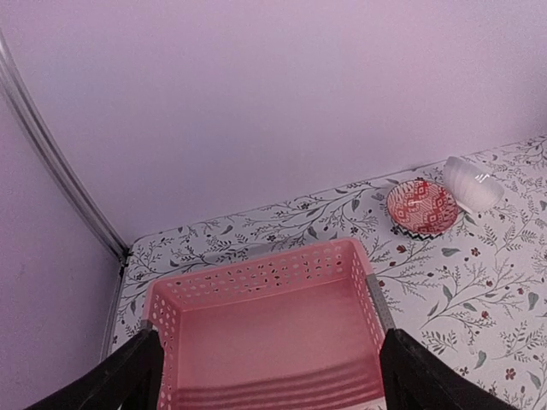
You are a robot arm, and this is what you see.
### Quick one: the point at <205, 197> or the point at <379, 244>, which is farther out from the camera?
The point at <205, 197>.

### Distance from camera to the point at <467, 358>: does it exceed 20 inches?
No.

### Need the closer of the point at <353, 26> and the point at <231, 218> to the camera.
The point at <353, 26>.

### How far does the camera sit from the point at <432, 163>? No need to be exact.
22 inches.

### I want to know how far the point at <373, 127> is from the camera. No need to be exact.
19 inches.

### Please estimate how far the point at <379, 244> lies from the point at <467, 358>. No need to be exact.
9 inches.

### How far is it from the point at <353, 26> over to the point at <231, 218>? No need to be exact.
16 inches.

